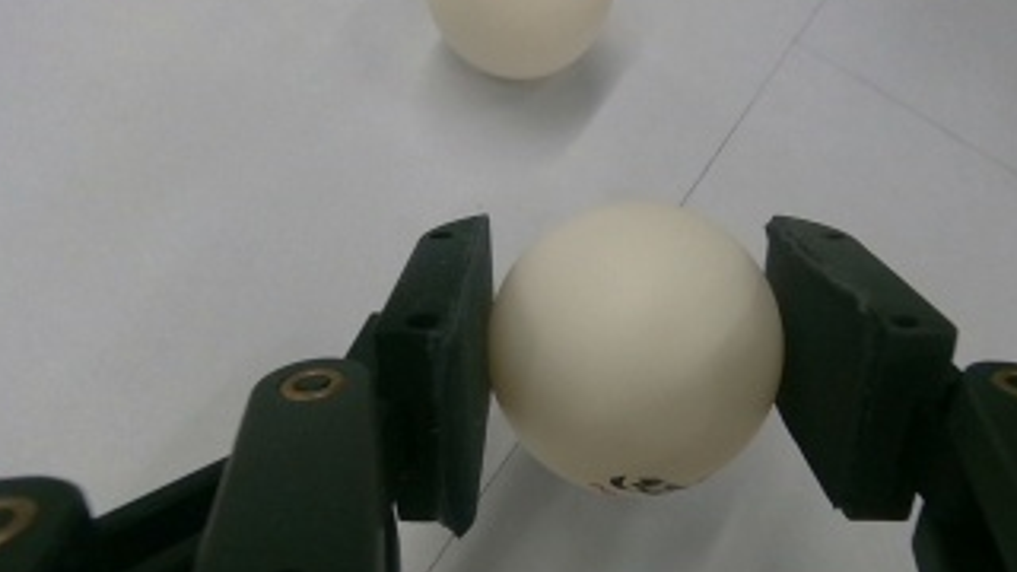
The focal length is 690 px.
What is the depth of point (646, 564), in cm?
12.6
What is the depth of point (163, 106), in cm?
14.7
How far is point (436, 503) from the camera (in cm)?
8.5
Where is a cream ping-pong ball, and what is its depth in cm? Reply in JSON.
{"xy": [634, 354], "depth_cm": 7.5}
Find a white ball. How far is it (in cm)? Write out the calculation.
Pixel: (516, 4)
Opposite edges: (433, 15), (605, 15)
Apparent size = 605 − 433 = 172 px
Physical size ≈ 3.5 cm
Distance = focal length × physical size / apparent size = 690 × 3.5 / 172 = 14.0 cm
